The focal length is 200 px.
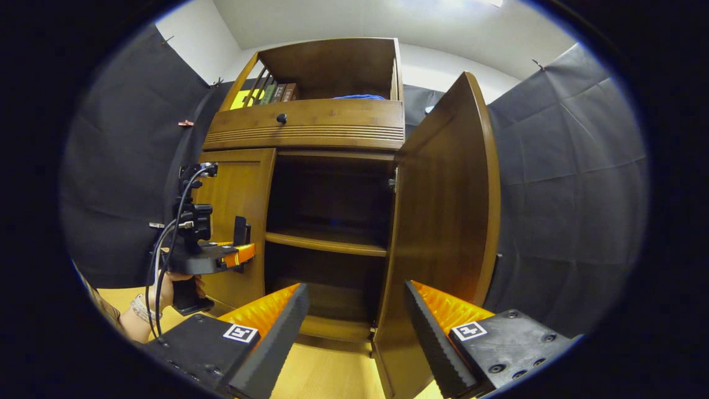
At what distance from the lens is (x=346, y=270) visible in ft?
2.301

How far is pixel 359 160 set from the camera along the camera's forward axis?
1.456 feet

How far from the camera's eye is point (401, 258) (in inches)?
11.70

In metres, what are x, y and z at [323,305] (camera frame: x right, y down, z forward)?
(-0.105, 0.407, 0.582)

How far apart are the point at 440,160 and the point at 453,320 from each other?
0.546 feet

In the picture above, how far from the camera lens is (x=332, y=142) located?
0.408 metres

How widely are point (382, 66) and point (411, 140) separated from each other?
0.669 meters

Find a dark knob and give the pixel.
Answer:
(281, 118)

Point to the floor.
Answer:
(321,376)

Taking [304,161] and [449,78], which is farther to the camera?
[449,78]

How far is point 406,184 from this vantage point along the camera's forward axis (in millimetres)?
314

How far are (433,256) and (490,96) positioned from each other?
6.016 ft

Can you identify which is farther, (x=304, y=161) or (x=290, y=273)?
(x=290, y=273)

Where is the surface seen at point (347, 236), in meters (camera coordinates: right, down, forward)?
(-0.017, 0.114, 0.523)

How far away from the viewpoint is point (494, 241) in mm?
104

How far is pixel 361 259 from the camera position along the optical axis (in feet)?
2.322

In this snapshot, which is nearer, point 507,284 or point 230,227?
point 230,227

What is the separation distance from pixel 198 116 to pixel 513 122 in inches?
75.95

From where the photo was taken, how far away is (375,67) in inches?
26.83
